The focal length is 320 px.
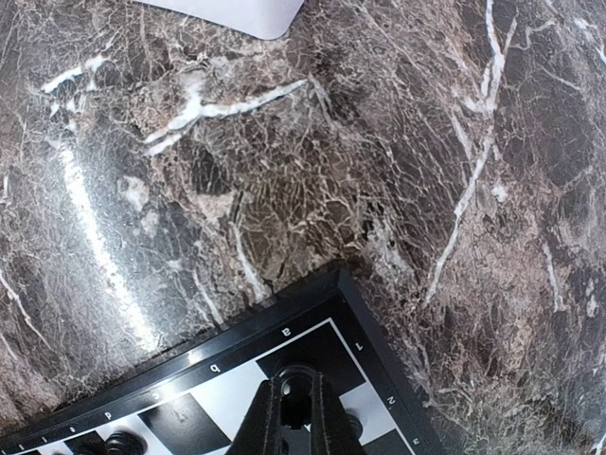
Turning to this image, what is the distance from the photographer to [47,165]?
0.12 meters

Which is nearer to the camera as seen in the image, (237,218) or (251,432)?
(251,432)

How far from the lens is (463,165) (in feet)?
0.41

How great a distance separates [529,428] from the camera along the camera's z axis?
0.468ft

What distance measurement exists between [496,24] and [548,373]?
7.73 inches

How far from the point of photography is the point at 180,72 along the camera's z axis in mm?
120

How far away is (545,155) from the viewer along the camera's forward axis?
127mm

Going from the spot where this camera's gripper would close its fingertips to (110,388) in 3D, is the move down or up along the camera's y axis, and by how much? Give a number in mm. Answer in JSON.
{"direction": "down", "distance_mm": 19}

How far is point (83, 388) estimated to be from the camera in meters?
0.13

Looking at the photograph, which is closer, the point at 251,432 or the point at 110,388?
the point at 251,432

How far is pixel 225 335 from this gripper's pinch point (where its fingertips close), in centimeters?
3.5

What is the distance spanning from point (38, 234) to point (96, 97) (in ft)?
0.23

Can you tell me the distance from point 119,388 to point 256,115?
0.422ft

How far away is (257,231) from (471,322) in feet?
0.35

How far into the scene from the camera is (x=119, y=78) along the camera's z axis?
11.9cm

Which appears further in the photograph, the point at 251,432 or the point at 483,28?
the point at 483,28

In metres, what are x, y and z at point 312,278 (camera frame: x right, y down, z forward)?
(0.007, 0.020, 0.128)

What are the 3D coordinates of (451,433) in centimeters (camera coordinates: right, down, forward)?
(8.6, 11.2, 13.9)

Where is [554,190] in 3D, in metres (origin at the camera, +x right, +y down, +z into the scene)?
(0.133, -0.019, 0.128)

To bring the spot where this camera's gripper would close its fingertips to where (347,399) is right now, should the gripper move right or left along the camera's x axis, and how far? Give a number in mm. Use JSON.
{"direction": "right", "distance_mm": 21}

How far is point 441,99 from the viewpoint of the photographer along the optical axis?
0.404 feet

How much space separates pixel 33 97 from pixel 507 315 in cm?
26.1

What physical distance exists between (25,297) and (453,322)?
21.3 cm

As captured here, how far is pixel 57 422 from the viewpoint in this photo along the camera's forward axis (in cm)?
11.6

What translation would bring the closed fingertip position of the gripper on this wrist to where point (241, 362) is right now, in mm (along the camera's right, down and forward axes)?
(-20, -2, 20)
